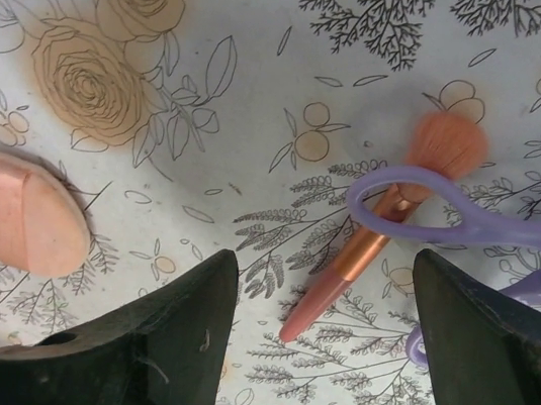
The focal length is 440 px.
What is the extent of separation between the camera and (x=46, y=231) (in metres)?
0.182

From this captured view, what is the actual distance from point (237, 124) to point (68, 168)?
7.5 cm

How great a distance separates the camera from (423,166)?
0.123m

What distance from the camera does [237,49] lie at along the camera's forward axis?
13.1 centimetres

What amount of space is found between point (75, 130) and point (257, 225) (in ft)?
0.241

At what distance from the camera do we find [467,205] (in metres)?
0.119

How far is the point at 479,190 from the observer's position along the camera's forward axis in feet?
0.426

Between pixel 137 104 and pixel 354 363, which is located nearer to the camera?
pixel 137 104

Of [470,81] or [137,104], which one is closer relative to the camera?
[470,81]

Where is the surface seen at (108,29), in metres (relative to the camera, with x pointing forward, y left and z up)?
(0.141, 0.049, 0.053)

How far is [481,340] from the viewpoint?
77mm

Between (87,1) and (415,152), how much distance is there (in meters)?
0.108

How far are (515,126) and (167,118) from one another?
0.110m

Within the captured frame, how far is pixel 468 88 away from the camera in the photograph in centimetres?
11.5

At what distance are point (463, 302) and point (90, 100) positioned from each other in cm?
13.5

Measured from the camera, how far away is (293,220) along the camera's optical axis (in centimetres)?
15.9

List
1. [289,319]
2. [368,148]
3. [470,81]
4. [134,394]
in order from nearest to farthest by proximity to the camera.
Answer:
1. [134,394]
2. [470,81]
3. [368,148]
4. [289,319]

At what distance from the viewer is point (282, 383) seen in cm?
21.5

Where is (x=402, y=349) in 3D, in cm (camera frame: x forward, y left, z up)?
(17.8, -5.6, -6.2)

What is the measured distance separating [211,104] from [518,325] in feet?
0.355

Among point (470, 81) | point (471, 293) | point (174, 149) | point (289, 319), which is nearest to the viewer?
point (471, 293)

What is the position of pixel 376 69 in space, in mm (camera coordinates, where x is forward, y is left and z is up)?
(121, -30, 38)
